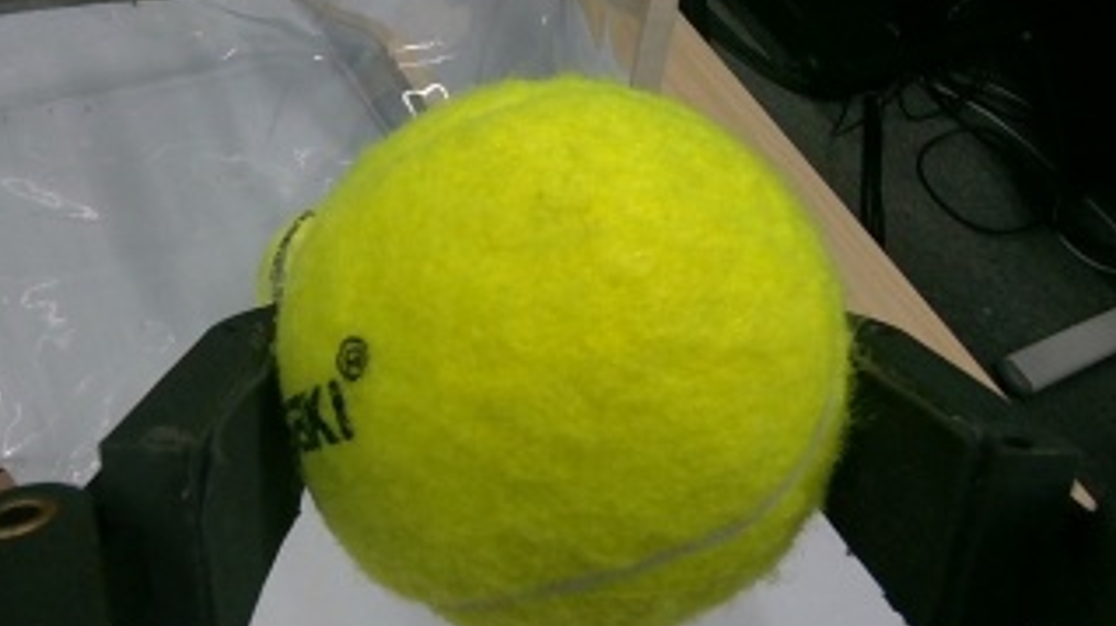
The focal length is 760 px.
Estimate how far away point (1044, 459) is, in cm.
6.6
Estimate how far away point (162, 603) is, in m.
0.069
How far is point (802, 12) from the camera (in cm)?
146.2
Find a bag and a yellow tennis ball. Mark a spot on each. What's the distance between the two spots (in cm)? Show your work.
Bag: pixel (71, 82), depth ≈ 35.4 cm
Yellow tennis ball: pixel (561, 330), depth ≈ 6.7 cm
Difference across the image ≈ 22.8 cm
Depth difference = 35.4 - 6.7 = 28.7 cm
Total distance = √(difference across the image² + depth difference²) = √(22.8² + 28.7²) = 36.7 cm
